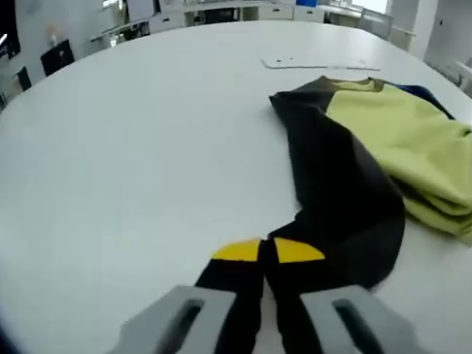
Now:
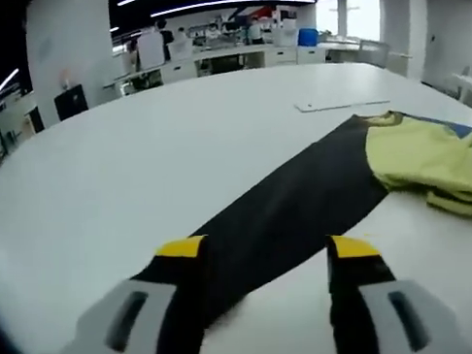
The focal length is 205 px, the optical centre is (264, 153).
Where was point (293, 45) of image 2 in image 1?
[291, 3]
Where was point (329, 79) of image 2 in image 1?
[317, 38]
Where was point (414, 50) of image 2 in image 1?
[419, 30]
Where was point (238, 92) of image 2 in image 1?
[208, 44]
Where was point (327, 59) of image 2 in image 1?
[326, 22]
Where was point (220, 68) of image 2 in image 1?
[212, 20]
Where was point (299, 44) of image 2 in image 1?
[297, 3]
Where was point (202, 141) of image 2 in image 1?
[148, 96]
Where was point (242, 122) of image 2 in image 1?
[195, 76]
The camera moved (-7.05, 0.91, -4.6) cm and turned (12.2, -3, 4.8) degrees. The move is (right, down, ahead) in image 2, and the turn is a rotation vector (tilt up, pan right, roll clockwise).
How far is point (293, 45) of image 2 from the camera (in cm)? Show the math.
Match in image 1: (291, 3)
Lens distortion: too large to triangulate
Depth by eye ≈ 230.2 cm
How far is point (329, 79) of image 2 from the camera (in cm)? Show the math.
Match in image 1: (317, 38)
Lens distortion: too large to triangulate
Depth by eye ≈ 71.6 cm
